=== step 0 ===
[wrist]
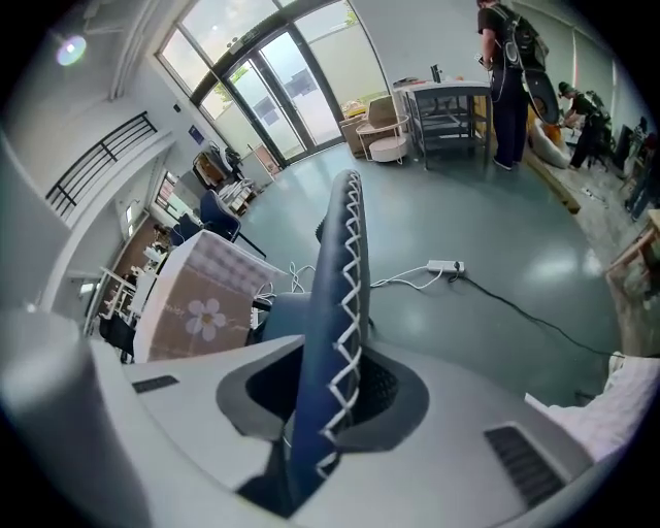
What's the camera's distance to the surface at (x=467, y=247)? 2.6 feet
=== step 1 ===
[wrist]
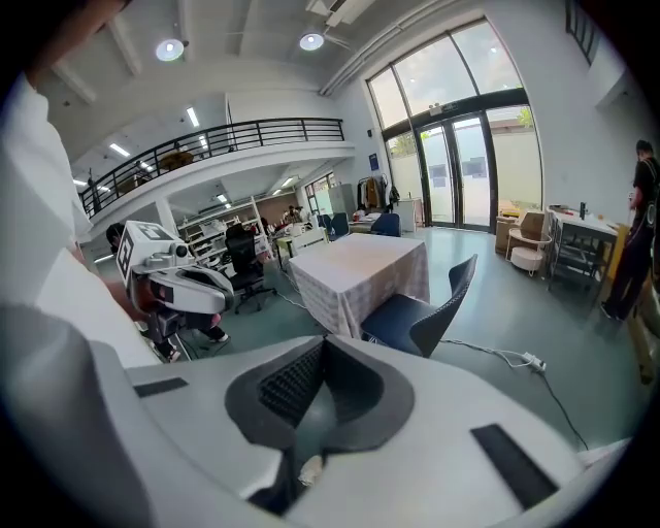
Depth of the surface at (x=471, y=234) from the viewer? 8.8 feet
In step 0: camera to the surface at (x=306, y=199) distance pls 6.4 feet
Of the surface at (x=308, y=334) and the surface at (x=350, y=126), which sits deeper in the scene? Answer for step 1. The surface at (x=350, y=126)
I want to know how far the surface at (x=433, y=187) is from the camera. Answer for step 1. 10.5 feet
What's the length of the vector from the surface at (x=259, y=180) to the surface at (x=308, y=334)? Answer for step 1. 18.9 feet
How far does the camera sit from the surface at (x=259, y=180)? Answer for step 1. 16.9 feet
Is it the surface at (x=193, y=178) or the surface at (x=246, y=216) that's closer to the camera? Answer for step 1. The surface at (x=193, y=178)
